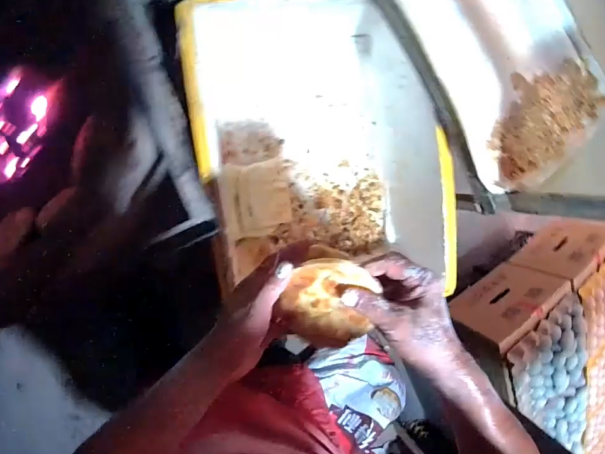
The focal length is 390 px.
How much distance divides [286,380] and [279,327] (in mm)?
353

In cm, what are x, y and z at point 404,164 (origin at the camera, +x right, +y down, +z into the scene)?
(22.4, -13.3, 81.4)

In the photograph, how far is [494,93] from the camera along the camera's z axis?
0.589 metres

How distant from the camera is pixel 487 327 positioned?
96.2cm

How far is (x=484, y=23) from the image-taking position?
1.952ft

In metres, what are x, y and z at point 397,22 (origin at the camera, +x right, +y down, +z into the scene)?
(0.165, -0.323, 0.551)

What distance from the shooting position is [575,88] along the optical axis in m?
0.628

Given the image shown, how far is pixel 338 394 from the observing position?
108.0 centimetres

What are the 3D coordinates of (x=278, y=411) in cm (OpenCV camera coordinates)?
(-3.1, 31.6, 61.1)

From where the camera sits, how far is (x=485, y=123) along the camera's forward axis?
1.930 ft

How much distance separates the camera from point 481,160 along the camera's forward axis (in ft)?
1.923

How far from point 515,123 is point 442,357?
0.484 meters

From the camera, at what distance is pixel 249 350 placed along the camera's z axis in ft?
1.215

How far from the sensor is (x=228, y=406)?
58.0cm
